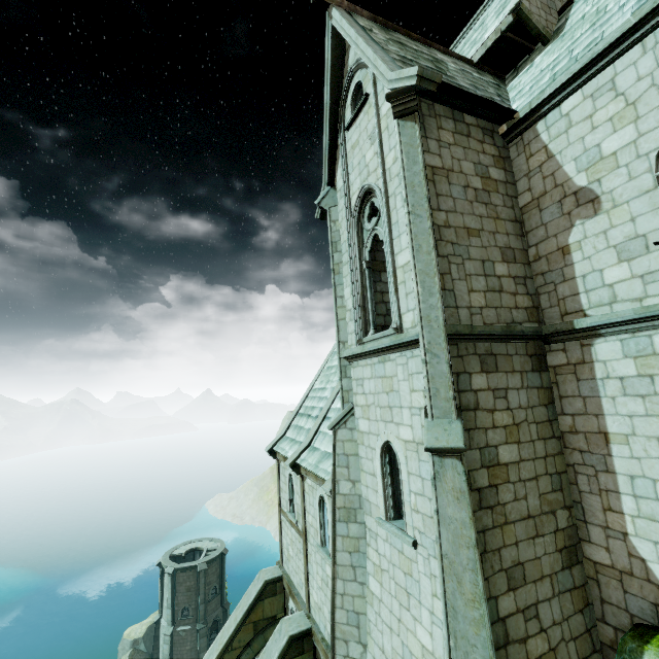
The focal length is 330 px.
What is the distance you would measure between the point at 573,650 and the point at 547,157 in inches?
394

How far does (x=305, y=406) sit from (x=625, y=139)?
15.4 m

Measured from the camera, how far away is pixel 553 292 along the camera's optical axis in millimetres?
7398

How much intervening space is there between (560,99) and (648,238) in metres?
3.73

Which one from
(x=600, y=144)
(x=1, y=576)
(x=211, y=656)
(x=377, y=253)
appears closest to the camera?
(x=600, y=144)

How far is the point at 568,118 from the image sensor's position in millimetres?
7133

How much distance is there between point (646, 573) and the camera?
586cm

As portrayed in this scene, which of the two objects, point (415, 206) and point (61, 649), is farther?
point (61, 649)

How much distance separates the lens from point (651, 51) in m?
5.88

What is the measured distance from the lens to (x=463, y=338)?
6.54m

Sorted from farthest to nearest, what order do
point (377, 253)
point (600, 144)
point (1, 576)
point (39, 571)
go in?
point (39, 571)
point (1, 576)
point (377, 253)
point (600, 144)

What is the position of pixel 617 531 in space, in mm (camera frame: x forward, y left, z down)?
(6258, -5466, 3843)

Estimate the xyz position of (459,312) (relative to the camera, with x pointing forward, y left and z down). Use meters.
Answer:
(6.65, -2.63, -0.34)

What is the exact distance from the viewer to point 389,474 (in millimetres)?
8086

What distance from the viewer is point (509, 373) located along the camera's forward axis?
6.93m

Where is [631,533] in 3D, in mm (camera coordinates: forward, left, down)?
(6055, -5553, 3756)

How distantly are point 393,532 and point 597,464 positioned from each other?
4411 mm

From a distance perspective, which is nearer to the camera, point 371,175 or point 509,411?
point 509,411

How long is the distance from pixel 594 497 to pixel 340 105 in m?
12.0

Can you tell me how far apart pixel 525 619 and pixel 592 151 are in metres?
9.03

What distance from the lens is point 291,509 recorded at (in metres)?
15.5

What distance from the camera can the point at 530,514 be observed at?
6.45 m

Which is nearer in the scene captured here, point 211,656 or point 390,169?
point 390,169
